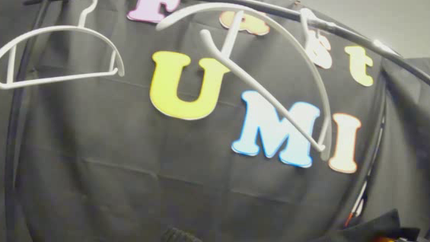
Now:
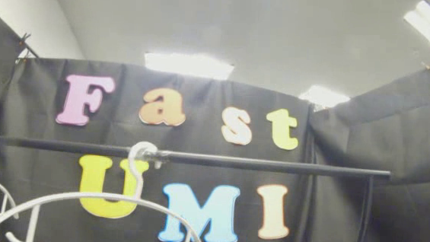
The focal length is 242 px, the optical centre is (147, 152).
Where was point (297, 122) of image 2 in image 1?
[372, 62]
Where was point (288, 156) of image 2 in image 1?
[363, 92]
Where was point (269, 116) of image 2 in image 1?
[347, 48]
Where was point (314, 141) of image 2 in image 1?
[386, 85]
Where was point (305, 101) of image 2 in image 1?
[378, 47]
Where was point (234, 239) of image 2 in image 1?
[308, 162]
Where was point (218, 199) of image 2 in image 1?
[298, 115]
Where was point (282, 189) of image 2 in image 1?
[356, 122]
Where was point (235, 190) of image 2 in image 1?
[315, 110]
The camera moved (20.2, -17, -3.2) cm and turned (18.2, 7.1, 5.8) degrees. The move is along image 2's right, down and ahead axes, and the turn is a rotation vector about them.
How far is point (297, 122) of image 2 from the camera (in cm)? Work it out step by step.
Same point in image 1: (372, 62)
Lens distortion: too large to triangulate
Depth by eye ≈ 109.4 cm
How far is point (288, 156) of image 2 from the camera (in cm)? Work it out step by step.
Same point in image 1: (363, 92)
Lens distortion: too large to triangulate
Depth by eye ≈ 107.7 cm
